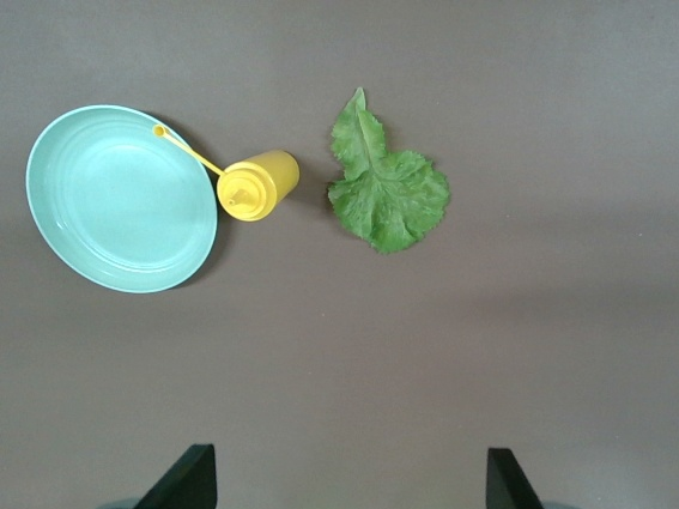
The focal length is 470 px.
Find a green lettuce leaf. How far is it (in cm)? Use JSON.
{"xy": [389, 198], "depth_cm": 50.1}
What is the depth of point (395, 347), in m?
0.573
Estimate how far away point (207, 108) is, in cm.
47.8
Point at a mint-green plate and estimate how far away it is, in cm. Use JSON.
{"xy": [123, 204], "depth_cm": 50.6}
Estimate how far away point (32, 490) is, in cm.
64.8
